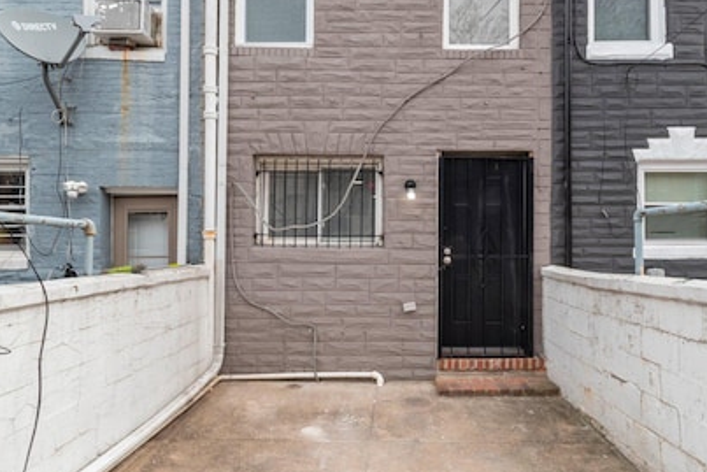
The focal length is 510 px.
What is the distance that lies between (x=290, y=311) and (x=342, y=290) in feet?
1.88

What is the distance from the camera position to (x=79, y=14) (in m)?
5.06

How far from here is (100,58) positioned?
5289mm

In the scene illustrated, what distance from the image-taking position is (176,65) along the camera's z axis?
17.4 ft

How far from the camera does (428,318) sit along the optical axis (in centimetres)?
523

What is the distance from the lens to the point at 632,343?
11.3 feet

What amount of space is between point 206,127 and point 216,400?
2.62m

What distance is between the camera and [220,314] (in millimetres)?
5328

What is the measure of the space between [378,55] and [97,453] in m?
4.08

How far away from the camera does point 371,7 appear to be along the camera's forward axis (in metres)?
5.12

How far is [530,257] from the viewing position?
17.1 ft

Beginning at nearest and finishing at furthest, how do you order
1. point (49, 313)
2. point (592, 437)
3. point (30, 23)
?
point (49, 313), point (592, 437), point (30, 23)

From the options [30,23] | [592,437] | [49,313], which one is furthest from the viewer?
[30,23]

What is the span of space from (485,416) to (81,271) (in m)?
4.19

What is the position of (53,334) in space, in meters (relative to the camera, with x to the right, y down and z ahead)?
(-1.63, 0.52, 2.98)

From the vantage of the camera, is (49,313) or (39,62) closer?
(49,313)

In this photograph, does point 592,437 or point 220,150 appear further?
point 220,150

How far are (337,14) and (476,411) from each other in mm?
4041

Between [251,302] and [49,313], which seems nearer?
[49,313]

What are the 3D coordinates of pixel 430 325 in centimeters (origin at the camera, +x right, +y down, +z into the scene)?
(80, 88, 522)

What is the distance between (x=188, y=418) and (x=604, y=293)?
345 cm

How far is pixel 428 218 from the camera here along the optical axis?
5184 mm

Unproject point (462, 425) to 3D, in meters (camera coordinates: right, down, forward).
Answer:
(0.87, 1.47, 4.13)
